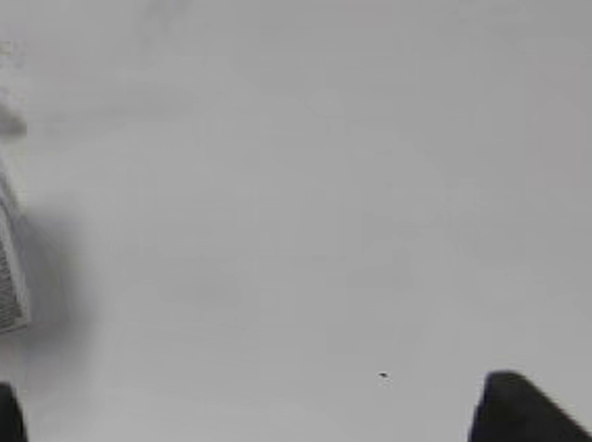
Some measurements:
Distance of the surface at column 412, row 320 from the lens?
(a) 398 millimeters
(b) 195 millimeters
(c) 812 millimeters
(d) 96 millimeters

(a) 398 millimeters

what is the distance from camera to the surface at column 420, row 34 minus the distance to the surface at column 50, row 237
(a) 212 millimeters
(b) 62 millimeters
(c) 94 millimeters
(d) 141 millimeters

(c) 94 millimeters

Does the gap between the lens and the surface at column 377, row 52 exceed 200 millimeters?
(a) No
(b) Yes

(b) Yes

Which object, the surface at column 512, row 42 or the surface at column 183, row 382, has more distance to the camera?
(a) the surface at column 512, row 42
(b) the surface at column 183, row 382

(a) the surface at column 512, row 42

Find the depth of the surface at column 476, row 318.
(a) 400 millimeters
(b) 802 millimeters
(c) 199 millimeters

(a) 400 millimeters

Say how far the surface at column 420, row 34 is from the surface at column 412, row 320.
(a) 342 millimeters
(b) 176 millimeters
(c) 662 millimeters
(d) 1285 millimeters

(b) 176 millimeters

